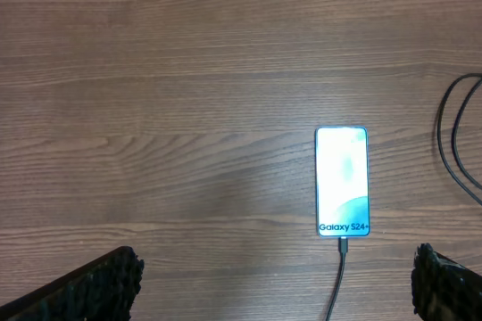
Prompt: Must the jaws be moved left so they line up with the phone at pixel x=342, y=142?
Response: No.

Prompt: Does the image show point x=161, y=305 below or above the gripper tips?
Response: Below.

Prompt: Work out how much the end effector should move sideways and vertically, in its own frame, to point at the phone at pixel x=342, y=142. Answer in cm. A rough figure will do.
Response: Right: 9 cm, then down: 9 cm.

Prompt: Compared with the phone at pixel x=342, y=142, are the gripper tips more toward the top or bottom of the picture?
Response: Bottom.

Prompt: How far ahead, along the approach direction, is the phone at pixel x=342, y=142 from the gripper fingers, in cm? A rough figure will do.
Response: 32 cm.

